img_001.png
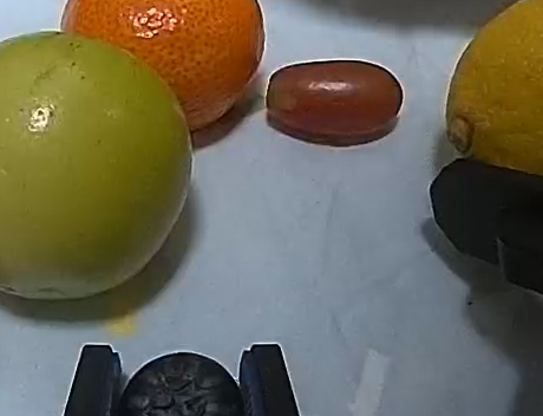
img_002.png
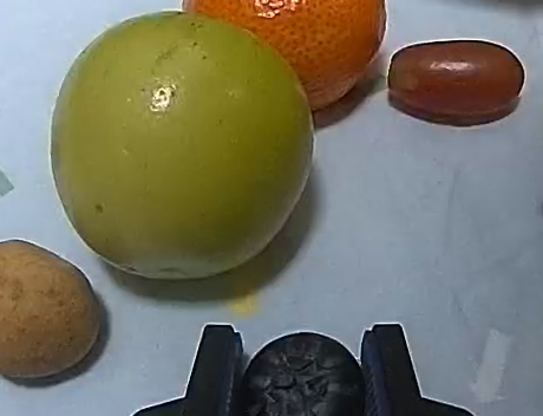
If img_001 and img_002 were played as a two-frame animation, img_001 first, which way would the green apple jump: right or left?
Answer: Right
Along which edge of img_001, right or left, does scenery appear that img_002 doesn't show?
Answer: Right
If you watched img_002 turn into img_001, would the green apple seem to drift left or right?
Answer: Left
